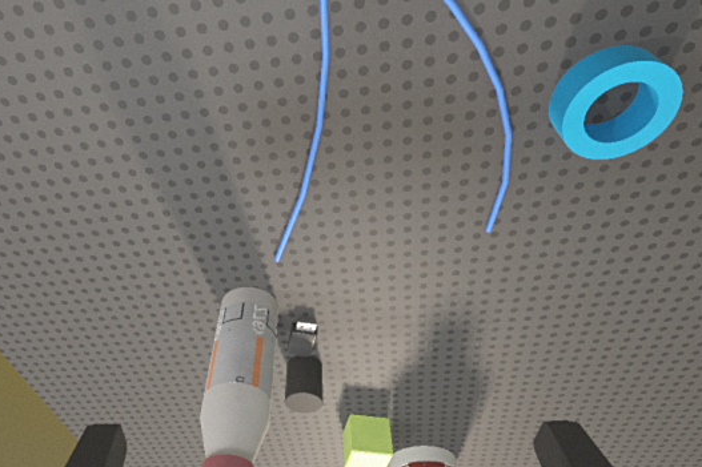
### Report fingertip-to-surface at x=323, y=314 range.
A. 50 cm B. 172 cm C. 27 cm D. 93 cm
C.

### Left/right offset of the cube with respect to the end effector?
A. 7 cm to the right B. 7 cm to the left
A.

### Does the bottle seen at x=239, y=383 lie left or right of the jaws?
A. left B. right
A.

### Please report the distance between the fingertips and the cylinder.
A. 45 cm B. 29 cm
B.

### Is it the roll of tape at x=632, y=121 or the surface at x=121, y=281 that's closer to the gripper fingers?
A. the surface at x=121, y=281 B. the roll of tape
B.

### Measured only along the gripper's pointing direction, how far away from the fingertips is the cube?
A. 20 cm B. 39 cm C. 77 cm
A.

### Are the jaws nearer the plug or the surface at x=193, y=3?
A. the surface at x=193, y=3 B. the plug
A.

